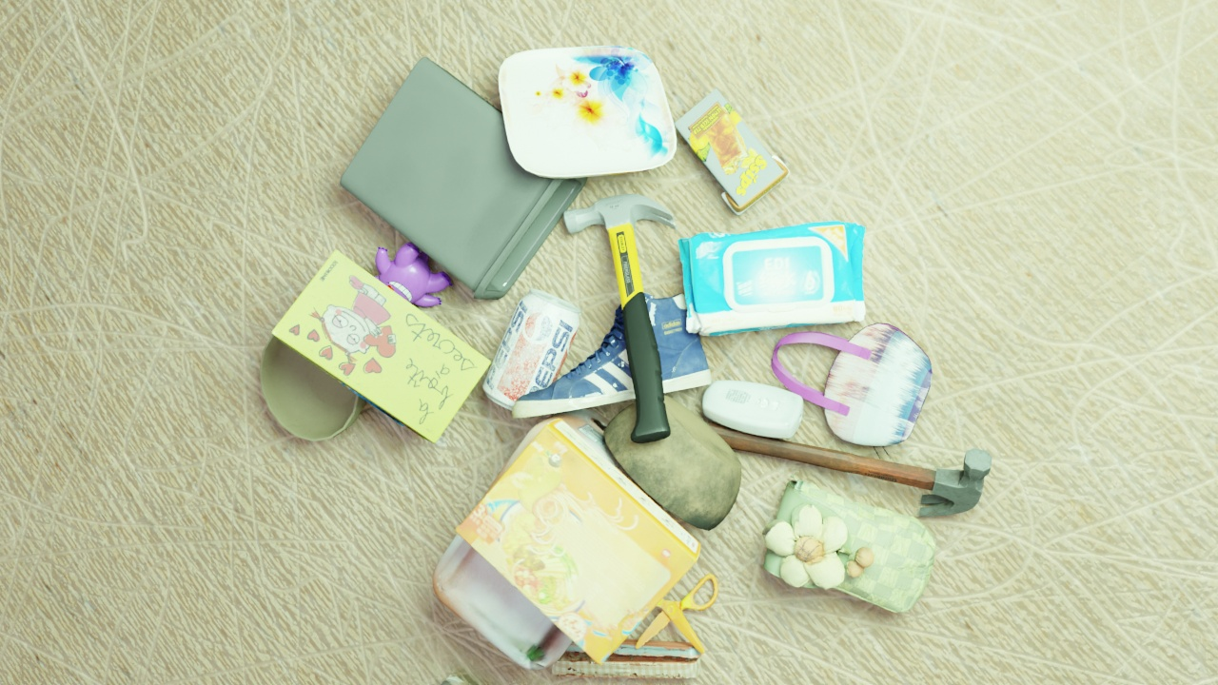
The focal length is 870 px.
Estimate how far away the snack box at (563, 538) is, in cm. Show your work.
Edge pixels: (511, 456), (663, 599)
Real size across the line of sight ≈ 20.8 cm
Apparent size = √((663 − 511)² + (599 − 456)²) = 209 px
Distance from the camera = focal length × real size ÷ apparent size = 870 × 20.8 ÷ 209 = 86.6 cm
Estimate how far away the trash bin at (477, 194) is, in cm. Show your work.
Edge pixels: (379, 117), (540, 247)
Real size across the line of sight ≈ 24.3 cm
Apparent size = √((540 − 379)² + (247 − 117)²) = 207 px
Distance from the camera = focal length × real size ÷ apparent size = 870 × 24.3 ÷ 207 = 102.1 cm
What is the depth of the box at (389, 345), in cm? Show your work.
Edge pixels: (282, 317), (441, 434)
Real size across the line of sight ≈ 23.0 cm
Apparent size = √((441 − 282)² + (434 − 317)²) = 197 px
Distance from the camera = focal length × real size ÷ apparent size = 870 × 23.0 ÷ 197 = 101.6 cm
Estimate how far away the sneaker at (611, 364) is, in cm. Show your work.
Edge pixels: (511, 408), (710, 370)
Real size across the line of sight ≈ 22.9 cm
Apparent size = √((710 − 511)² + (408 − 370)²) = 203 px
Distance from the camera = focal length × real size ÷ apparent size = 870 × 22.9 ÷ 203 = 98.1 cm
